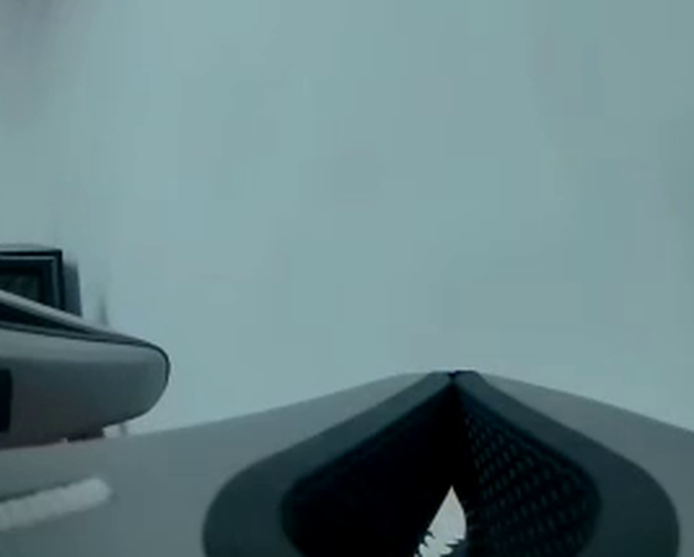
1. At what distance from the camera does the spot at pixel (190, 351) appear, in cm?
85.0 cm, roughly.
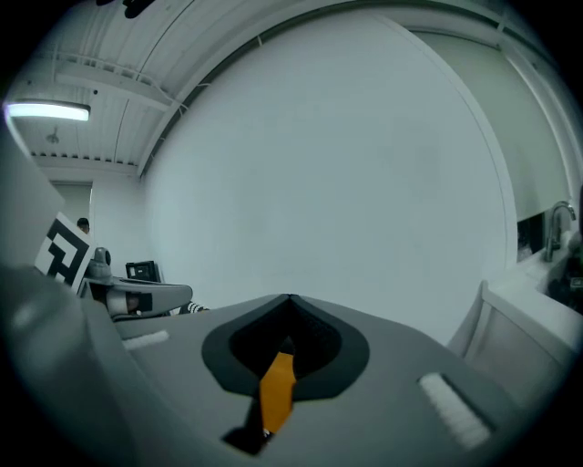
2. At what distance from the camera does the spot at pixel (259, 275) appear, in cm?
62.7 cm, roughly.
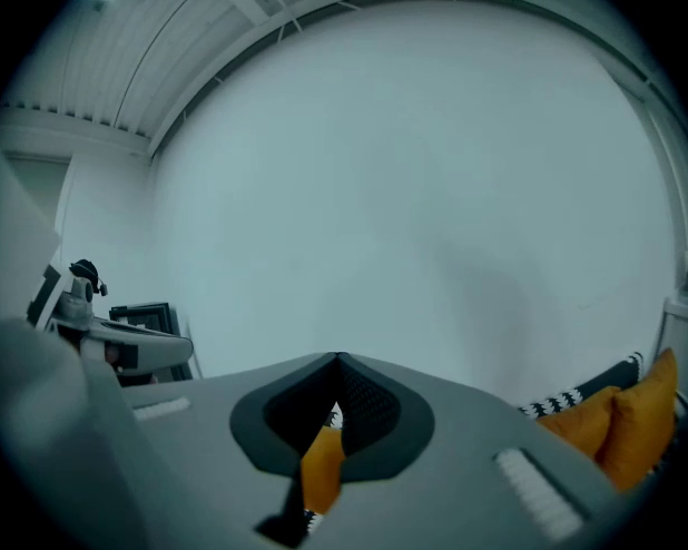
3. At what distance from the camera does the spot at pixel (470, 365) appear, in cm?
34.3 cm, roughly.
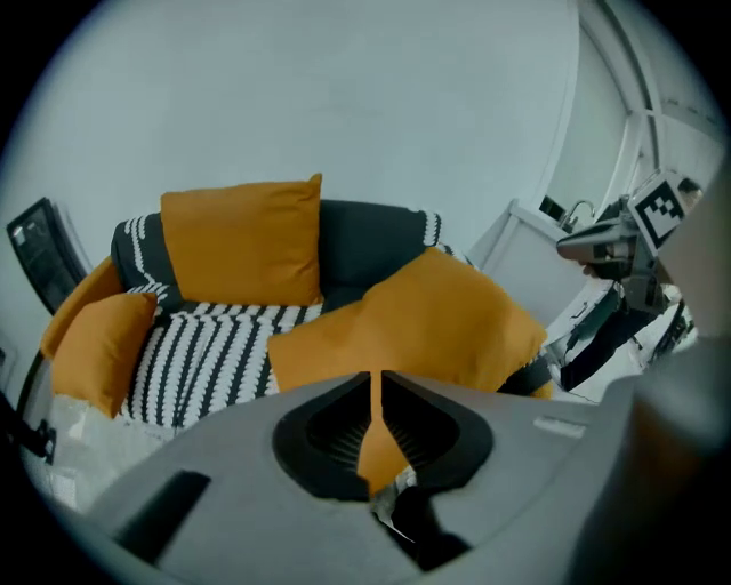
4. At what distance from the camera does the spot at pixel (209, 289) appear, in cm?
41.6 cm, roughly.
